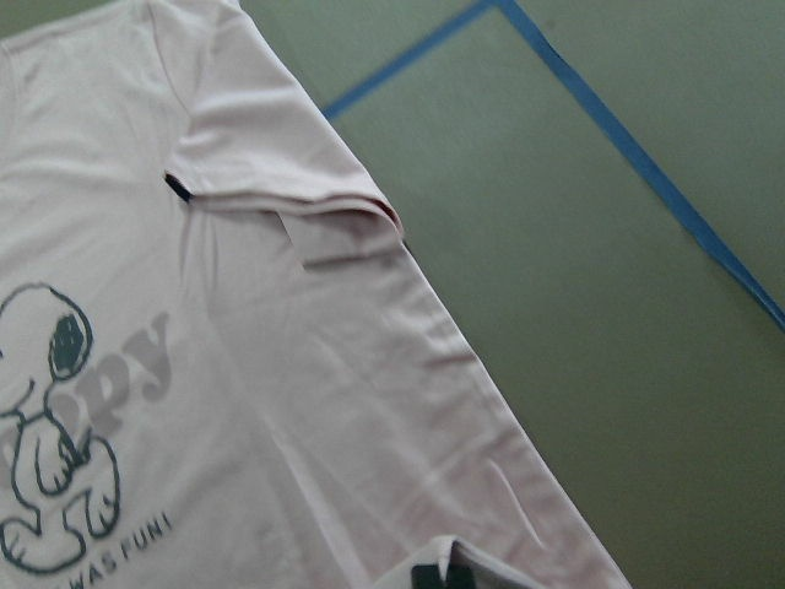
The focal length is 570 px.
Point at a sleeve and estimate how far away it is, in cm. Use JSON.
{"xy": [258, 150], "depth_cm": 34.6}
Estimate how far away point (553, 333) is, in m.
0.289
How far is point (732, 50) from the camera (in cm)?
30.4
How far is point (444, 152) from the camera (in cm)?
32.8
